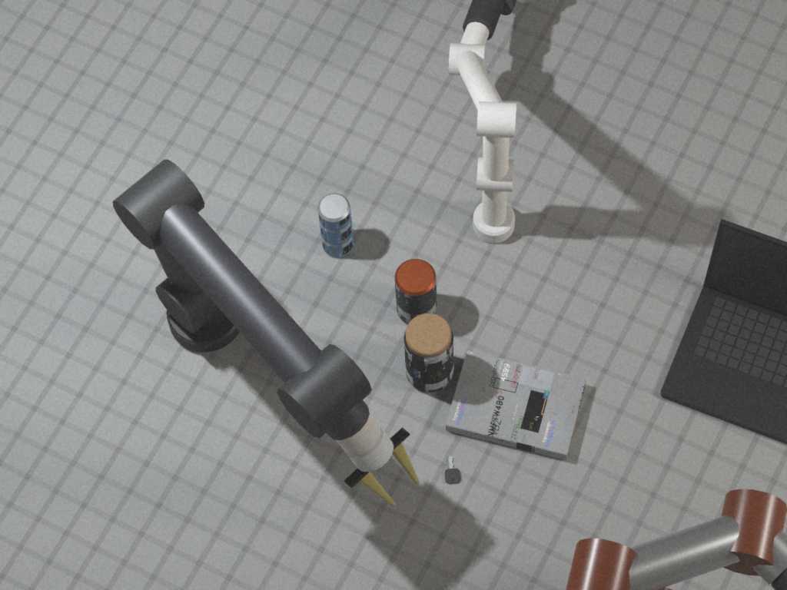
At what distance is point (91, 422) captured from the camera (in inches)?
130.28

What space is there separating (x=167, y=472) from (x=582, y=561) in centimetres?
76.5

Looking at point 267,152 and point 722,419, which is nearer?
point 722,419

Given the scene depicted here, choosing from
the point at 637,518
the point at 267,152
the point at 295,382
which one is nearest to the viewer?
the point at 295,382

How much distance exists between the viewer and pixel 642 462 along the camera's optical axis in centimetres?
325.1

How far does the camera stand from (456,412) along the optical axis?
128.87 inches

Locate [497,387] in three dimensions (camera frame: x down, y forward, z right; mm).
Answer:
(148, 3290, 167)

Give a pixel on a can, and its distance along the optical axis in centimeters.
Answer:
(336, 225), 332.1 centimeters

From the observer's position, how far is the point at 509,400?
129.11 inches

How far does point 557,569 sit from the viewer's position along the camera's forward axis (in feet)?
10.425

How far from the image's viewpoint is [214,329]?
3.337 m

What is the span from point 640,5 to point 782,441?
0.852 metres

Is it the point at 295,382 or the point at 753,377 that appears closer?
the point at 295,382

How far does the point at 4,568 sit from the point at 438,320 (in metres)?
0.780

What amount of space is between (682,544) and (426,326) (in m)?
0.573

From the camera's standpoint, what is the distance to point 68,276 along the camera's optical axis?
3427 mm

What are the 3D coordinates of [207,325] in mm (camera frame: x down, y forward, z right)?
(49, 3325, -301)

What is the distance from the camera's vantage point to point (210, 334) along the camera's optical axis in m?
3.333
